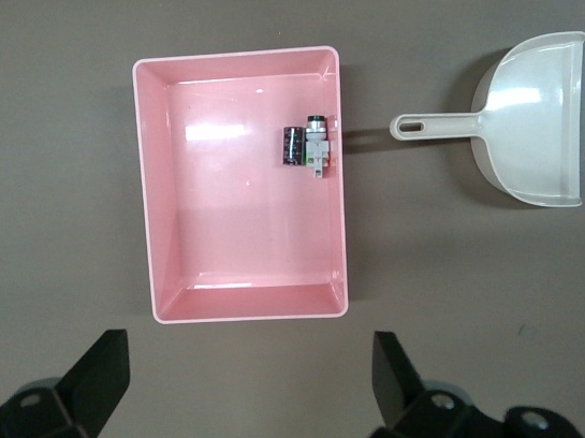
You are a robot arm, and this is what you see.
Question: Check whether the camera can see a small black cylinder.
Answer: yes

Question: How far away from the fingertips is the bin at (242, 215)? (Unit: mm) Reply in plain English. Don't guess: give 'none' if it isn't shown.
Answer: From the fingertips, the distance to the bin at (242, 215) comes to 437 millimetres.

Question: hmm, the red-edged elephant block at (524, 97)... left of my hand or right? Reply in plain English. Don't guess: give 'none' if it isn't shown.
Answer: none

